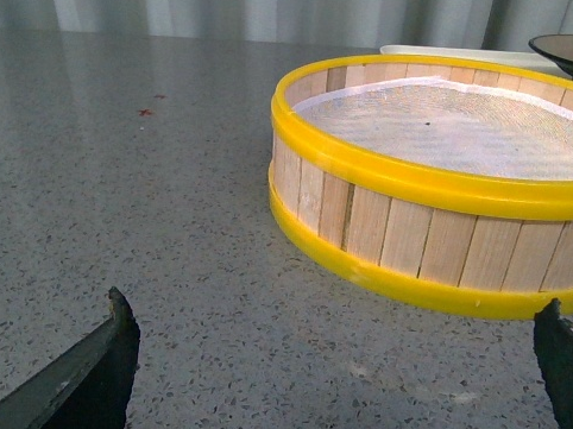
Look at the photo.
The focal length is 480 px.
Question: Is the point at <138, 270> more in the foreground than the point at <29, 193>?
Answer: yes

Question: Quick one: depth of the point at <99, 414>? Round it.
Answer: The camera is 0.08 meters from the point at <99, 414>.

Question: Along the viewing direction, how far away is the point at <24, 206>? Round it.
Answer: I'd estimate 0.28 meters.

Question: Compute the depth of the point at <390, 178> in camera coordinates. Round it.
Answer: Somewhere near 0.19 meters.

Question: Depth estimate for the point at <419, 143>, please. Round it.
Answer: Somewhere near 0.32 meters.

Question: distance the point at <99, 414> and the point at <241, 106>
Round it.
Answer: approx 0.40 meters

